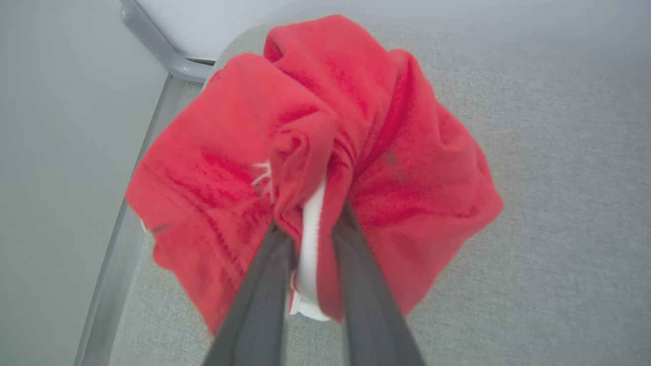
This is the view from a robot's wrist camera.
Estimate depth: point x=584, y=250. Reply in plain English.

Along the camera's viewing axis, point x=584, y=250 is 18 cm out.

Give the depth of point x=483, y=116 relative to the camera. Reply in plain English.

Measured from the camera, point x=483, y=116 is 22 cm away.

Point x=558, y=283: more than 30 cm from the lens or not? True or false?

False.

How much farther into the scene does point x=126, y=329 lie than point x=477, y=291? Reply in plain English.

The range offset of point x=126, y=329 beyond point x=477, y=291 is 4 cm.

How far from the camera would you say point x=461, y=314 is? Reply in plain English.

The depth of point x=461, y=314 is 17 cm.

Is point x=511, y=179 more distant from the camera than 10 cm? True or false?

True.

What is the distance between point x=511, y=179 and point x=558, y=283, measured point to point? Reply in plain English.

Point x=511, y=179 and point x=558, y=283 are 8 cm apart.

